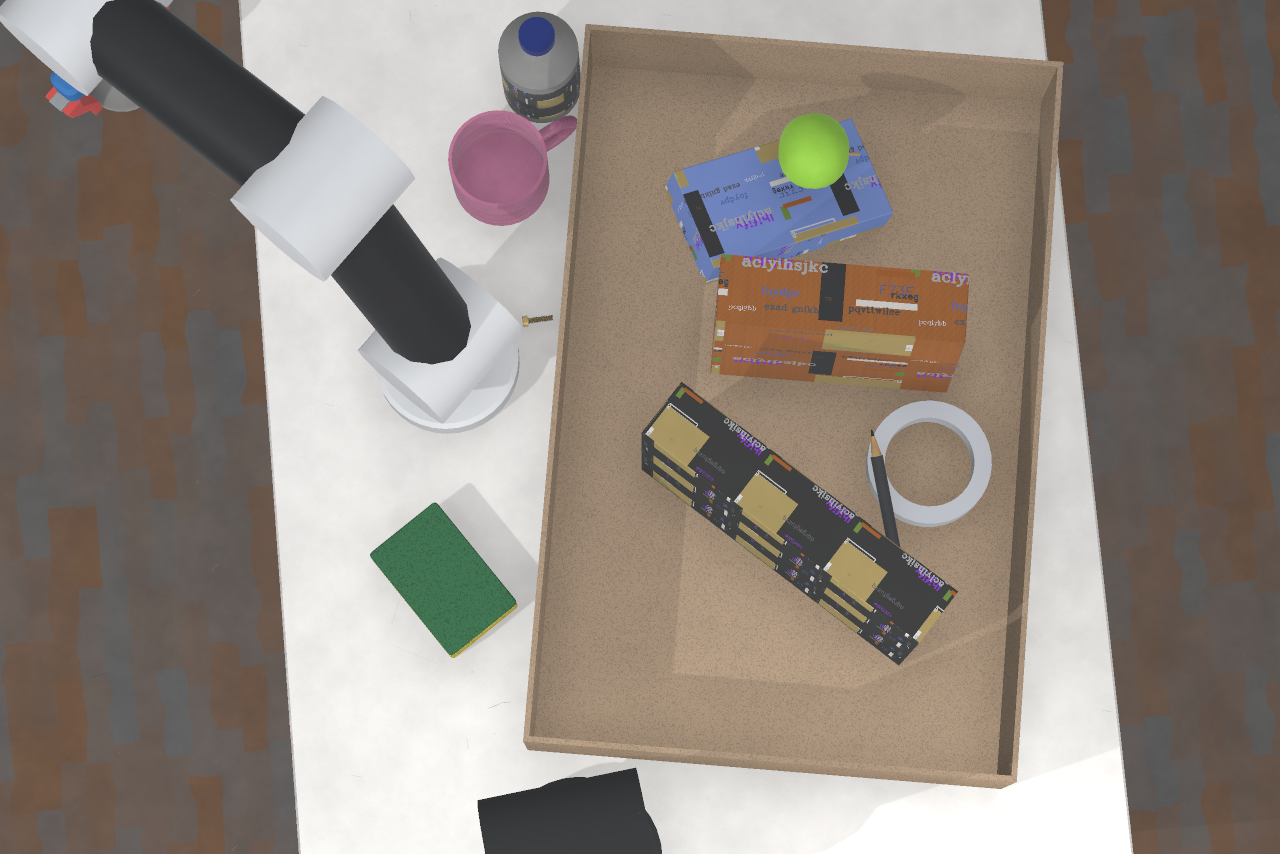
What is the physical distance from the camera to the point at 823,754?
2.86m

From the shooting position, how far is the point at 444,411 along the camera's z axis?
9.113 feet

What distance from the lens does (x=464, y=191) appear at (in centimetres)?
285.9

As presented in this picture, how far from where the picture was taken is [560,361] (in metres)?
2.79

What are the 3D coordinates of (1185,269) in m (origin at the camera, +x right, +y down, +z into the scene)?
(0.578, -0.167, 3.595)

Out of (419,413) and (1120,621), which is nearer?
(419,413)

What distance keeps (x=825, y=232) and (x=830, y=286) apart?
0.390ft

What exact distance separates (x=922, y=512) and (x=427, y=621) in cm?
42.7

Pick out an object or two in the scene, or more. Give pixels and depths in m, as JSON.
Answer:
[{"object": "pen", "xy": [883, 492], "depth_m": 2.855}, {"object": "sponge", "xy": [444, 580], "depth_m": 2.850}]

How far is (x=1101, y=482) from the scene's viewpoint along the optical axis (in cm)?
356.0

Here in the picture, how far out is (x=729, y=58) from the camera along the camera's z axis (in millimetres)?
2889

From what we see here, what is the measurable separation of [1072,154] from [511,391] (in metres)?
0.96

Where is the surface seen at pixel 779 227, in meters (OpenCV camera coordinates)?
(0.117, -0.168, 2.857)

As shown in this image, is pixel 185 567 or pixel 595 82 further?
pixel 185 567

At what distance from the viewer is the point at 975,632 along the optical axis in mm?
2874

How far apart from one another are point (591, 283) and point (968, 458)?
35.6 centimetres

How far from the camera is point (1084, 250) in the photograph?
3.60 metres

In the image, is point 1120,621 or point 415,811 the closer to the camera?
point 415,811
